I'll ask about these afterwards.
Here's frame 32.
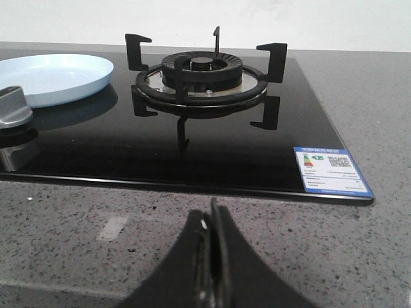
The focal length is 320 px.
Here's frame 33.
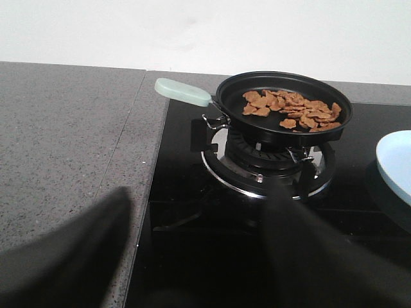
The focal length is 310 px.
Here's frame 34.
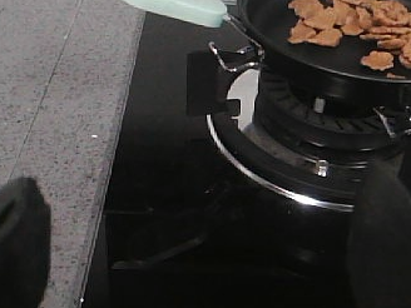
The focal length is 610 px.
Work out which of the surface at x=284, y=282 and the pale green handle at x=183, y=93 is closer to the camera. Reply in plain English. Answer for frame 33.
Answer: The surface at x=284, y=282, it seems.
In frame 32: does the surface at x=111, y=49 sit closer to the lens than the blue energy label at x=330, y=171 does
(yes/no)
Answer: no
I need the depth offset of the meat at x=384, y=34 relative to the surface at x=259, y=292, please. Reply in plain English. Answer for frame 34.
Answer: 6 centimeters behind.
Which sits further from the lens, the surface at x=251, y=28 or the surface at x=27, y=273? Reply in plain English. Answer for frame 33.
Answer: Farther: the surface at x=251, y=28
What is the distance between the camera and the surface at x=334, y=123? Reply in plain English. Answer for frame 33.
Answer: Estimated at 37 centimeters.
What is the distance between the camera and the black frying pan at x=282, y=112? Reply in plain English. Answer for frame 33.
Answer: About 40 centimeters.
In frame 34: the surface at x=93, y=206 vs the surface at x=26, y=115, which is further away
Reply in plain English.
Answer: The farther one is the surface at x=26, y=115.
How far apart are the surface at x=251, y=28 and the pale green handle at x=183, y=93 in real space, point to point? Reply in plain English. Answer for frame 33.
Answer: About 33 centimeters apart.
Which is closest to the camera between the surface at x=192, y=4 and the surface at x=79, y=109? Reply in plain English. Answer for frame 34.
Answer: It looks like the surface at x=192, y=4 is nearer.
